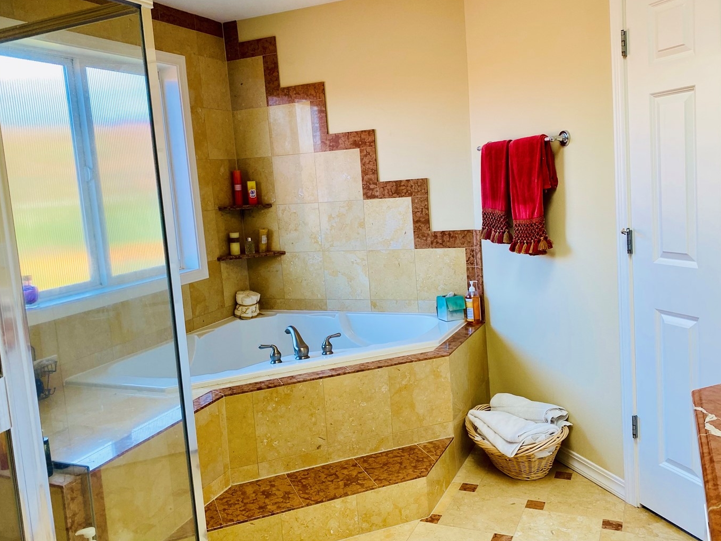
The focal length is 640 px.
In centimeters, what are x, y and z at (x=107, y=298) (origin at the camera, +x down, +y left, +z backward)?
(7, 62, -156)

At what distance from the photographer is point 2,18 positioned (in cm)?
125

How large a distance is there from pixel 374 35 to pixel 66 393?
2.63 metres

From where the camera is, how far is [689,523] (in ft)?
7.50

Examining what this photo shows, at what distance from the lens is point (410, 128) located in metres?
3.44

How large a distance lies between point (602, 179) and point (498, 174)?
0.54 m

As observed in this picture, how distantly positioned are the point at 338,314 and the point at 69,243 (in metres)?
2.32

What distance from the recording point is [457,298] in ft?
11.2

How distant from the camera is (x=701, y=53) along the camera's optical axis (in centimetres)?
201

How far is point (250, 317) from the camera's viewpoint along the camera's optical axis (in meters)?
3.76

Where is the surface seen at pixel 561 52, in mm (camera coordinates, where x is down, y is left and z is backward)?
(-907, -836, -2631)

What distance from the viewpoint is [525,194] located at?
2.79m

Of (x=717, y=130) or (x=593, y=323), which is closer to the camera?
(x=717, y=130)

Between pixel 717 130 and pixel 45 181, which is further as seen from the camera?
pixel 717 130

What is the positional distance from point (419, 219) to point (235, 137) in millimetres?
1256

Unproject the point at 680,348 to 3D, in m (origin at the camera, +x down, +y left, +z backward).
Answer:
(0.27, -1.13, -2.24)

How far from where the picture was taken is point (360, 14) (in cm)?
344

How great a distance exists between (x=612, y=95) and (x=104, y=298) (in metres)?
1.93

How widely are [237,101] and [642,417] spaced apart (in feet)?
9.06

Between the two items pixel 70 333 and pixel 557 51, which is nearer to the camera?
pixel 70 333

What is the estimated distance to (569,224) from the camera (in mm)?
2728

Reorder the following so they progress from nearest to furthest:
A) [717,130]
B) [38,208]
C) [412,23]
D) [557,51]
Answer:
[38,208] → [717,130] → [557,51] → [412,23]

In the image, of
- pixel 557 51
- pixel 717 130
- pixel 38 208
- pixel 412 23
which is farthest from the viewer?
pixel 412 23
